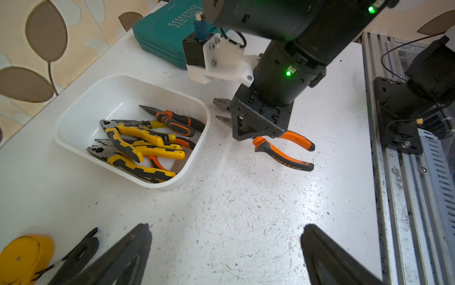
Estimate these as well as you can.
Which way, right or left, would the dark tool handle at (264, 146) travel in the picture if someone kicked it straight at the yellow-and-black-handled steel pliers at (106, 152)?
left
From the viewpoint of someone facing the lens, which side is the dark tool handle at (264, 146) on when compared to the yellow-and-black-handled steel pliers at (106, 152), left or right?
left
